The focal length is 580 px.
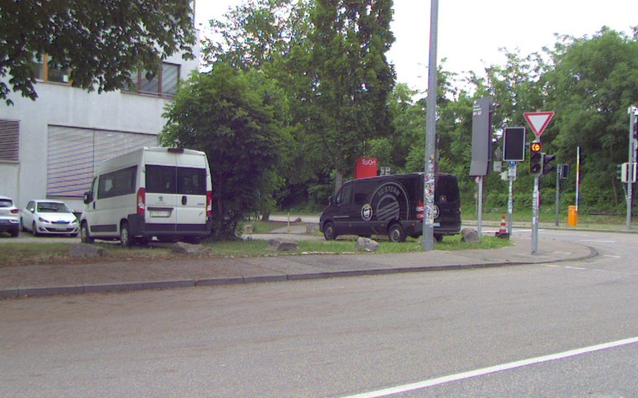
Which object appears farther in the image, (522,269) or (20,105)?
(20,105)

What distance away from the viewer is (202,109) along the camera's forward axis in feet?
57.7

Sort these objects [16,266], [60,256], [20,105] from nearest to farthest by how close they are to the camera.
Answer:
[16,266] < [60,256] < [20,105]

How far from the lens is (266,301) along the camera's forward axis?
337 inches

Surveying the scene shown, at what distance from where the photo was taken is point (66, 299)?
810 centimetres

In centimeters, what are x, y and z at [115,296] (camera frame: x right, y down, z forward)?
(-306, 141, 843)

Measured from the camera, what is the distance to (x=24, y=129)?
86.1 feet

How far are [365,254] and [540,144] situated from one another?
40.1 metres

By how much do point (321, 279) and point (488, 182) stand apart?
44.8 meters

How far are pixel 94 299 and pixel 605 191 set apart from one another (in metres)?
42.6

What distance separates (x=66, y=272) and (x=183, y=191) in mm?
4934

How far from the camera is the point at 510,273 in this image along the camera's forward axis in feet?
42.5

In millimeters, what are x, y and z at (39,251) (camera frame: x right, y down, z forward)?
(-5802, 1052, 11476)

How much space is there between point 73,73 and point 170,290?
7.98 meters

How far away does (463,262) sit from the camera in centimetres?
1479

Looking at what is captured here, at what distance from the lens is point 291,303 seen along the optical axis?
8.43m

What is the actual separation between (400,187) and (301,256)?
7116mm

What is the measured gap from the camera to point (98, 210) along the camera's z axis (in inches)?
608

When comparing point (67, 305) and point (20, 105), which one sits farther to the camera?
point (20, 105)

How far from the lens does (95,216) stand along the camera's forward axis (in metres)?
15.7

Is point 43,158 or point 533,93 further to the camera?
point 533,93

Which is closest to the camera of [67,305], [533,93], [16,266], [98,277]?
[67,305]

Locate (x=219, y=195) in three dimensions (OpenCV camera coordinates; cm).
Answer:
(-320, -10, 1838)
